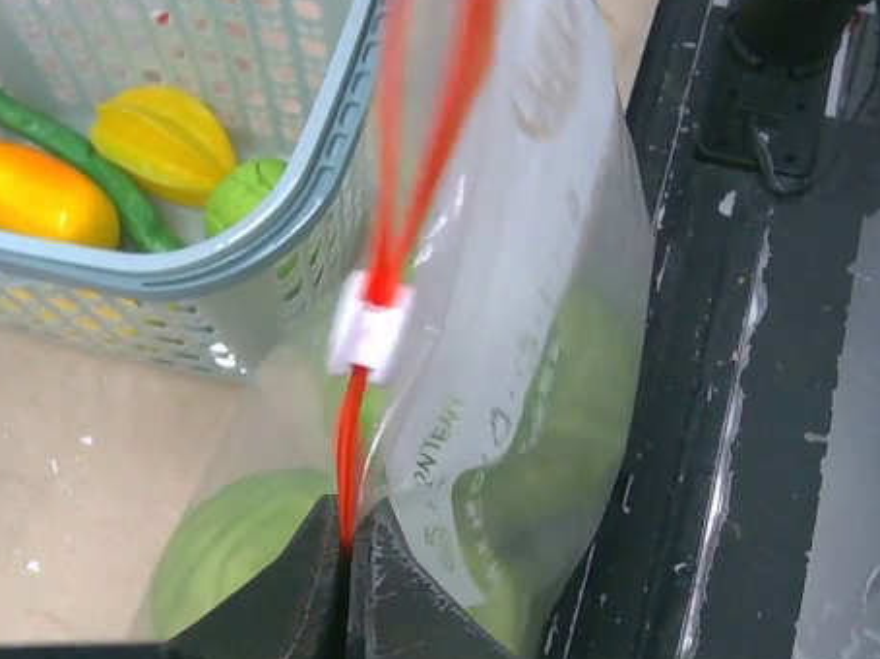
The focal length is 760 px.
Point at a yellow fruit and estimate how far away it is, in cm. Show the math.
Pixel: (159, 132)
Edge pixels: (133, 177), (196, 99)
Size in pixels = √((196 − 133)² + (177 − 99)²) = 100 px
True size ≈ 6.0 cm
Distance from the camera = focal length × true size / size in pixels = 760 × 6.0 / 100 = 45.6 cm
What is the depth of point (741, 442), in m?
0.390
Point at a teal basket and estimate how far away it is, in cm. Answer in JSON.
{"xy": [251, 8], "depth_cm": 37.8}
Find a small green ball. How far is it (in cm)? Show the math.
Pixel: (254, 177)
Edge pixels: (205, 227), (275, 157)
Size in pixels = √((275 − 205)² + (227 − 157)²) = 99 px
True size ≈ 5.3 cm
Distance from the camera = focal length × true size / size in pixels = 760 × 5.3 / 99 = 40.7 cm
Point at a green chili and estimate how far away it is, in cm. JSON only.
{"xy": [12, 115], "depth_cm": 43.7}
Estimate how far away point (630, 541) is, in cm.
37.9
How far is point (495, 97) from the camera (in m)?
0.153
